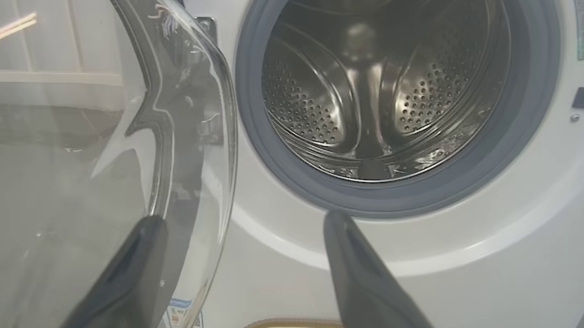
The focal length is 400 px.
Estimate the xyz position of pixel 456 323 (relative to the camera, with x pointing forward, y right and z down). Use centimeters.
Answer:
(55.6, 21.3, 20.9)

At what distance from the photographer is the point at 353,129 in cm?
48.9

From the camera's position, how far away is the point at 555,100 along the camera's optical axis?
16.68 inches

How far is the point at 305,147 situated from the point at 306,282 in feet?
0.604

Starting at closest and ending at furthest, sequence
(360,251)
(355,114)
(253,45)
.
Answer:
(360,251) → (253,45) → (355,114)

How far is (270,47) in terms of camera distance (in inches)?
16.67

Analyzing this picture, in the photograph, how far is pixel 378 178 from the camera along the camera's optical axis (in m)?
0.505

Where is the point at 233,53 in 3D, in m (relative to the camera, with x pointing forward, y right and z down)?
(0.401, -0.059, -0.111)

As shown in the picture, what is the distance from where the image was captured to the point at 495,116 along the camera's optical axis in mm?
446

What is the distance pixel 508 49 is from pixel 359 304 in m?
0.403

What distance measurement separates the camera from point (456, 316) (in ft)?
1.800

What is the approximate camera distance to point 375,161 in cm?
50.1

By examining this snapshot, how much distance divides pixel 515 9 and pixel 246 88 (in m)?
0.263

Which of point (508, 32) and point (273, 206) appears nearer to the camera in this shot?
point (508, 32)

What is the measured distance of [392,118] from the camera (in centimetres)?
48.2

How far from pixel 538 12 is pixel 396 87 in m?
0.148

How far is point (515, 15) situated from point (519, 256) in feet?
0.904

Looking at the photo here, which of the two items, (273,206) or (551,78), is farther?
(273,206)

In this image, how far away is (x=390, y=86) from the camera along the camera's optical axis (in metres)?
0.472

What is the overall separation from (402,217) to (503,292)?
0.158 m

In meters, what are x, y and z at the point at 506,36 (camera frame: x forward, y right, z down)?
(0.407, 0.207, -0.124)

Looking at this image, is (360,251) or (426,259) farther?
(426,259)

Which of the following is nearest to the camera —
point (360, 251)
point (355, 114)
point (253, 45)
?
point (360, 251)
